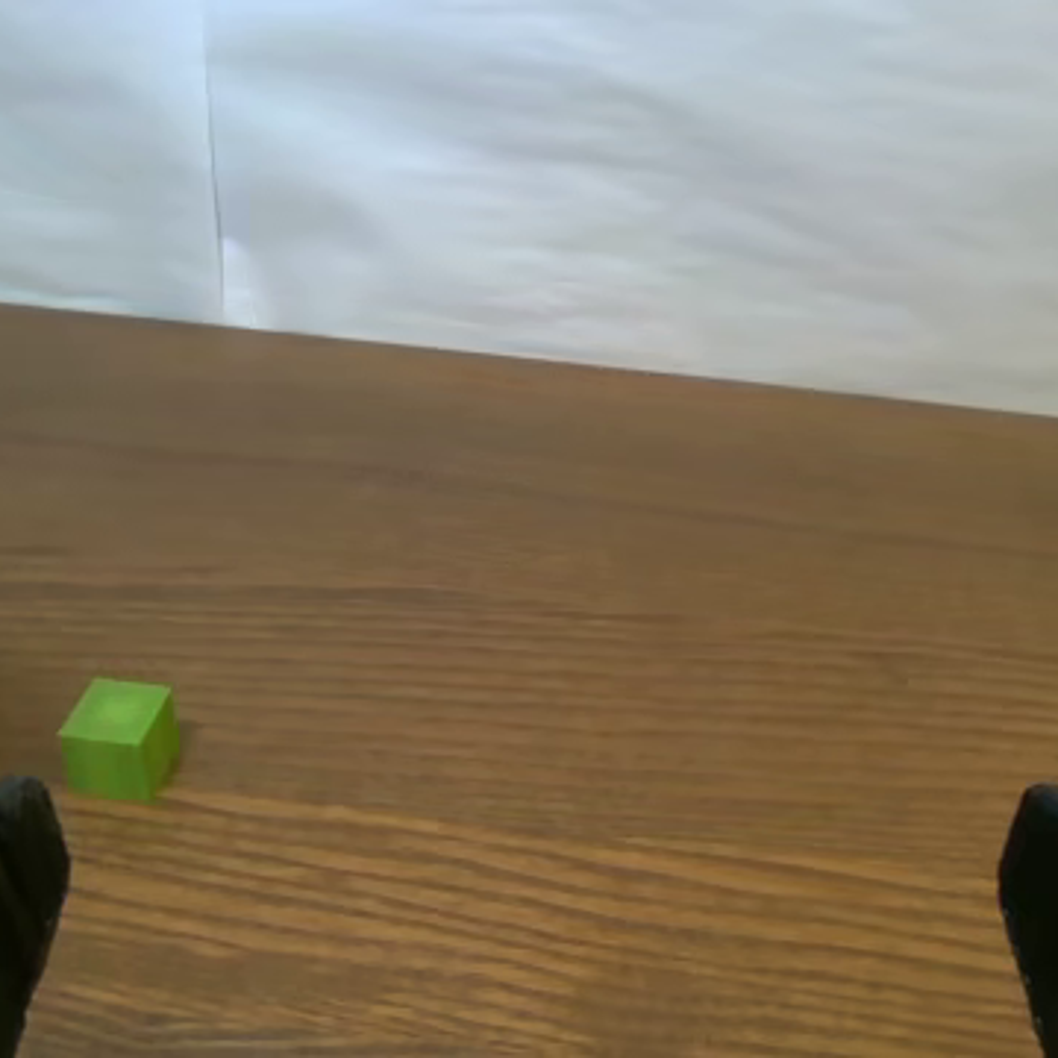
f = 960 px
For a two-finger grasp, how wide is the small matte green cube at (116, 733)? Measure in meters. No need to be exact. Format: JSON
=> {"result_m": 0.03}
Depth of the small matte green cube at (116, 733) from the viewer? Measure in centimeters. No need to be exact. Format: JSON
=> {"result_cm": 29}
